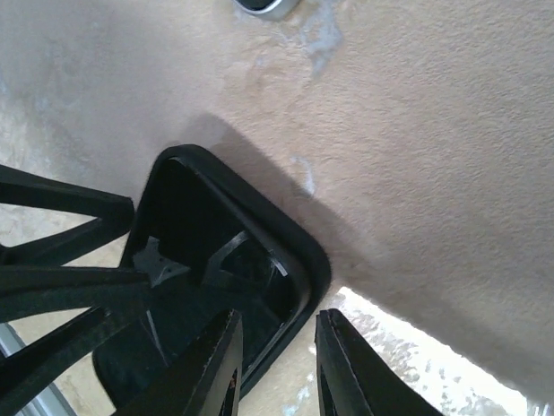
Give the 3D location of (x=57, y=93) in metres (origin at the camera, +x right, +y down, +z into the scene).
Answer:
(-0.117, -0.061, 0.185)

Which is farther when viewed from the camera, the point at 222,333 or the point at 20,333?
the point at 20,333

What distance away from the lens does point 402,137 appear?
0.093 metres

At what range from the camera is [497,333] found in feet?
0.290

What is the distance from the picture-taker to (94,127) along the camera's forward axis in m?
0.172

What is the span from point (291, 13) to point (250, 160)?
47mm

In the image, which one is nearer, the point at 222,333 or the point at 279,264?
the point at 222,333

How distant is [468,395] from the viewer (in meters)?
0.095

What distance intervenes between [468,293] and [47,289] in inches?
4.53

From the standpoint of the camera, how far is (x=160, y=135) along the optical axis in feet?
0.480

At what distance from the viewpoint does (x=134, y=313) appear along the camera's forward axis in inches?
4.81

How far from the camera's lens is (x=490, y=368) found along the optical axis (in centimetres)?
9.1

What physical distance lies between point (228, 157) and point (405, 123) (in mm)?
63

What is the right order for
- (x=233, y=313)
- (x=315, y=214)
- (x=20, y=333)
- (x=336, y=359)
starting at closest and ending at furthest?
1. (x=336, y=359)
2. (x=233, y=313)
3. (x=315, y=214)
4. (x=20, y=333)

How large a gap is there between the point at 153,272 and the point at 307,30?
0.106 meters

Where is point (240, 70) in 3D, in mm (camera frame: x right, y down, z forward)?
(-12, -47, 118)

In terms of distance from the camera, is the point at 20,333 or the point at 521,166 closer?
the point at 521,166

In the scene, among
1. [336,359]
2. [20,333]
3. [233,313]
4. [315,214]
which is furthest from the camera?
[20,333]

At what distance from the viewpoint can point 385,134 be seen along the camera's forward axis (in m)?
0.095

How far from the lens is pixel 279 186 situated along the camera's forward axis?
0.386ft

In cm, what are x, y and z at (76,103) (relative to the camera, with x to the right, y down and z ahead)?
(-10.2, -5.3, 17.7)

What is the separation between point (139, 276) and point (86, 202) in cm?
5.1
